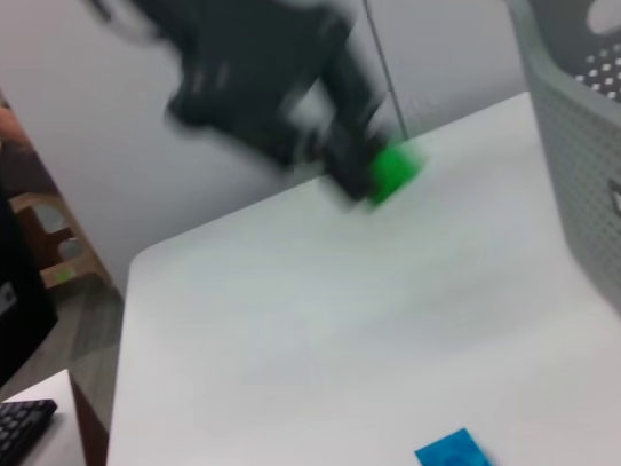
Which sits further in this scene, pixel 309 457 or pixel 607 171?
pixel 309 457

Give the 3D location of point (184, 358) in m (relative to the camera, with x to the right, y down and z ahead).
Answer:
(-0.101, 0.101, 0.556)

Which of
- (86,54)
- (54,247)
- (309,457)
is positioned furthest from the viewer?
(54,247)

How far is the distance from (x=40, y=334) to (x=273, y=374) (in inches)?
21.08

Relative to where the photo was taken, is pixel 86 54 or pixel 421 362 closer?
pixel 421 362

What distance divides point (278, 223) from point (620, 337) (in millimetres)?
366

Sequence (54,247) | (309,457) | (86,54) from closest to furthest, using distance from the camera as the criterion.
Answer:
(309,457)
(86,54)
(54,247)

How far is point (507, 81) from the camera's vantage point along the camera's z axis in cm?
79.7

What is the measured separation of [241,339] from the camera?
0.551 meters

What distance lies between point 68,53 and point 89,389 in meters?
1.377

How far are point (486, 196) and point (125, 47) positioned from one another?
0.403m

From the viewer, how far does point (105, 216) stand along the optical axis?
81.3 cm

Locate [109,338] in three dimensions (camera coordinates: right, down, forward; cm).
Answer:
(-61.2, 32.0, 211.2)

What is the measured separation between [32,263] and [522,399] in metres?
0.691

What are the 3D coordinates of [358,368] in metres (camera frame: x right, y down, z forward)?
(0.033, 0.092, 0.473)

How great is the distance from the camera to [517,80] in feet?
2.617

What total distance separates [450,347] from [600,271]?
0.104 m

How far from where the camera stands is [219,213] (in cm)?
82.3

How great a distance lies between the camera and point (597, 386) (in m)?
0.390

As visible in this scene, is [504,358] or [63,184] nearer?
[504,358]

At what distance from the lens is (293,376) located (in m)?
0.490

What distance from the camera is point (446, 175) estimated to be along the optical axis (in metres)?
0.662

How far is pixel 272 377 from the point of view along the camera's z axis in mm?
497
